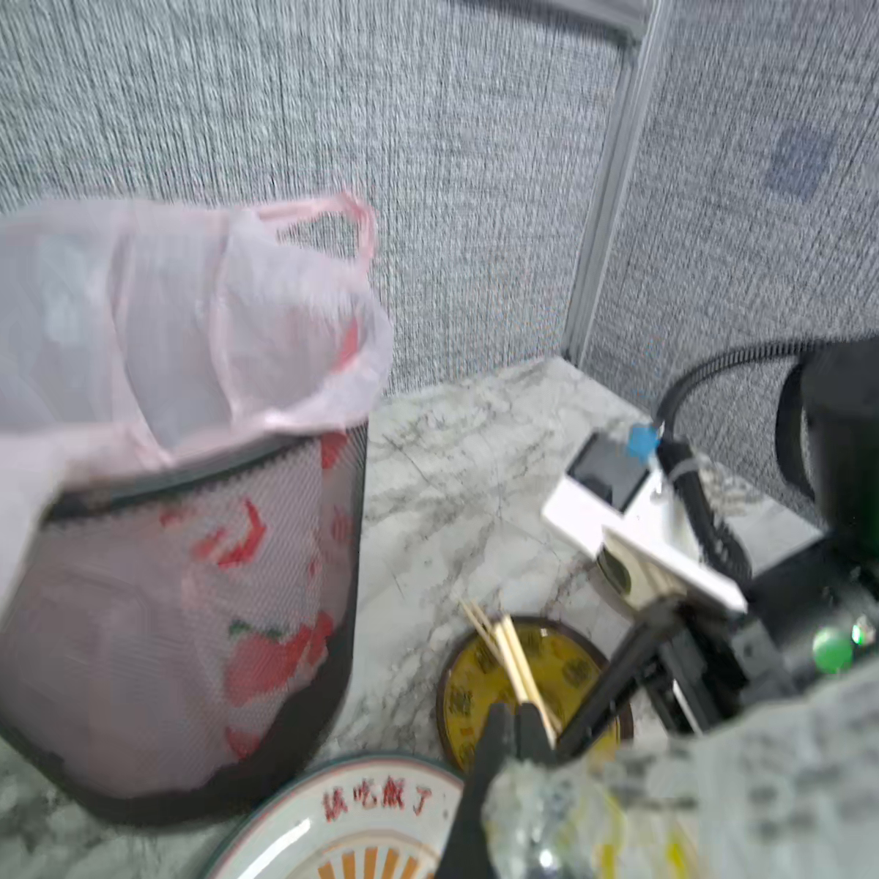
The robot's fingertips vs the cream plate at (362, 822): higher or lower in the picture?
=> The robot's fingertips are higher in the picture.
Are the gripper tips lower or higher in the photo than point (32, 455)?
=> In the photo, the gripper tips appear lower than point (32, 455).
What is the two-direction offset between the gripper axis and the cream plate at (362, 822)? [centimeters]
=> Go 8.7 cm to the left and 24.1 cm down.
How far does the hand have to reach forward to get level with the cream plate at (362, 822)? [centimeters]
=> Roughly 11.0 cm ahead of the tips.
